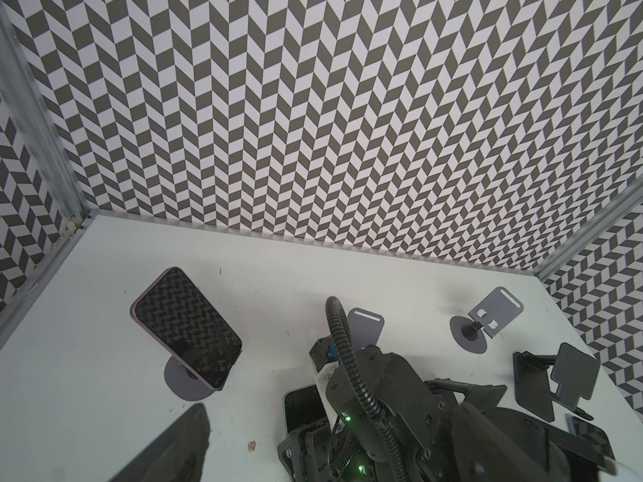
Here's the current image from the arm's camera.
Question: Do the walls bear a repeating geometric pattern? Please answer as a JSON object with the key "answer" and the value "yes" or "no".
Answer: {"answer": "yes"}

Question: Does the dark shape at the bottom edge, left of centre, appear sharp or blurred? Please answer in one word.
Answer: Blurred

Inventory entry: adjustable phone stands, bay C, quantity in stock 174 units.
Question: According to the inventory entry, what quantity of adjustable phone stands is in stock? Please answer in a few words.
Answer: 174 units

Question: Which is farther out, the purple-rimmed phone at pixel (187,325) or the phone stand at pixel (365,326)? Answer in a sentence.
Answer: In terms of distance to the camera, between the purple-rimmed phone at pixel (187,325) and the phone stand at pixel (365,326) the larger belongs to the phone stand.

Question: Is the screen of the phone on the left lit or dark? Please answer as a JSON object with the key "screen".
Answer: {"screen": "dark"}

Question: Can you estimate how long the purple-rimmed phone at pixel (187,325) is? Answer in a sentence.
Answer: The true length of the purple-rimmed phone at pixel (187,325), not its pixel size, is 149 mm.

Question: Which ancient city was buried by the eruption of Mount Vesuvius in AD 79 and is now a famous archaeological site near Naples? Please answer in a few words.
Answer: Pompeii

